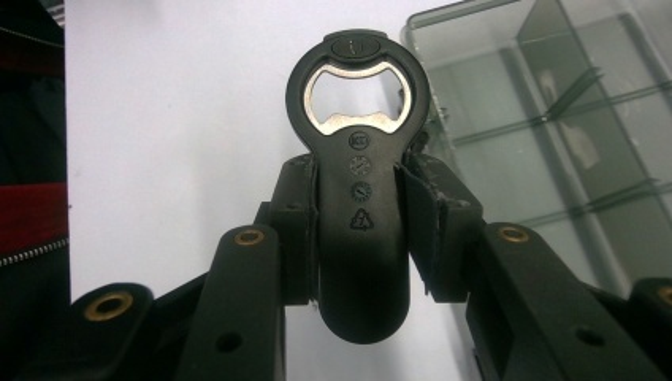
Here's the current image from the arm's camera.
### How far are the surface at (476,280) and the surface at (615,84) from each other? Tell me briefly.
The distance of the surface at (476,280) from the surface at (615,84) is about 172 millimetres.

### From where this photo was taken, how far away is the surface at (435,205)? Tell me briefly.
From the viewpoint of this photo, the surface at (435,205) is 73 millimetres away.

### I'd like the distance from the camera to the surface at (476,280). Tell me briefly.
From where the picture was taken, the surface at (476,280) is about 72 millimetres away.

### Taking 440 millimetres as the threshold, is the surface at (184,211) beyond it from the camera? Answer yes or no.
No.

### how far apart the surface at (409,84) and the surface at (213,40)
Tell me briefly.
As the crow flies, the surface at (409,84) to the surface at (213,40) is 167 millimetres.

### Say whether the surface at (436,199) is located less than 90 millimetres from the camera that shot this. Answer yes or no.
Yes.

